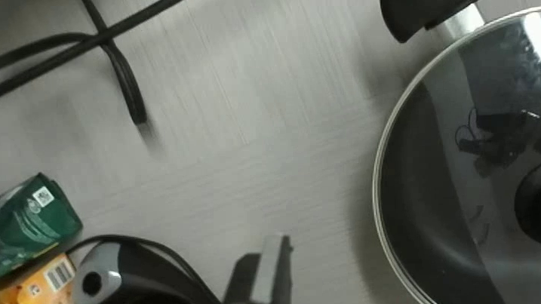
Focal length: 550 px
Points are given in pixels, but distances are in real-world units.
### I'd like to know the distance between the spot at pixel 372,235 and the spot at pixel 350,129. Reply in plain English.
That's roughly 106 mm.

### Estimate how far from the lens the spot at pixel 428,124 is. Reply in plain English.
It's roughly 397 mm from the lens.

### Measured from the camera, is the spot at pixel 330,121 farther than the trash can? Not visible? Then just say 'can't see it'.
can't see it

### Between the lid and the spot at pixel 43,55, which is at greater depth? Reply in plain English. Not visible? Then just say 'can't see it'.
The spot at pixel 43,55 is farther.

